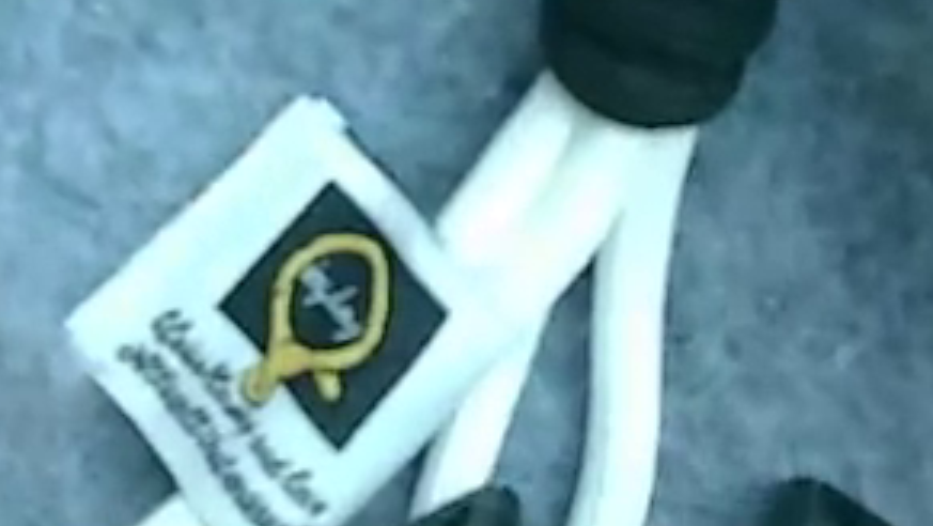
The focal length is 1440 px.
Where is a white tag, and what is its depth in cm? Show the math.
Position in the image: (296, 338)
Edges: (165, 460), (419, 215)
Apparent size = sqrt((419 - 165)^2 + (460 - 215)^2) = 353 px
Physical size: about 3.0 cm
Depth = focal length * physical size / apparent size = 1440 * 3.0 / 353 = 12.2 cm
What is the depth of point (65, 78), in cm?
11.8
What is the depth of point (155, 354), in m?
0.12
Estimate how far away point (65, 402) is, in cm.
12.4
